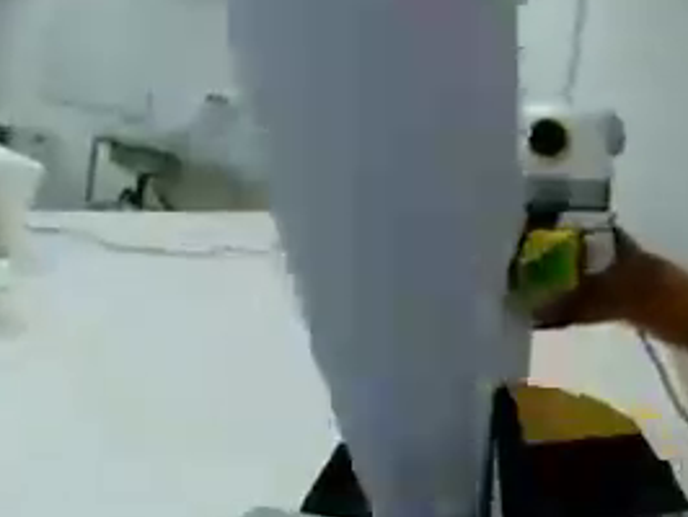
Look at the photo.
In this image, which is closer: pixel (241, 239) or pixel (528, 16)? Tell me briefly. I'd say pixel (241, 239).
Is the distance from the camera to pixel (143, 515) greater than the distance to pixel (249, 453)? No
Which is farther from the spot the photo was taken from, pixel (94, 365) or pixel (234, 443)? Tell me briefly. The farther one is pixel (94, 365).
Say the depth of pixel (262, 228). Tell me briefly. Pixel (262, 228) sits about 144.1 cm away.
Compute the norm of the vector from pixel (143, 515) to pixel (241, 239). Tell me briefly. They're about 98.6 cm apart.
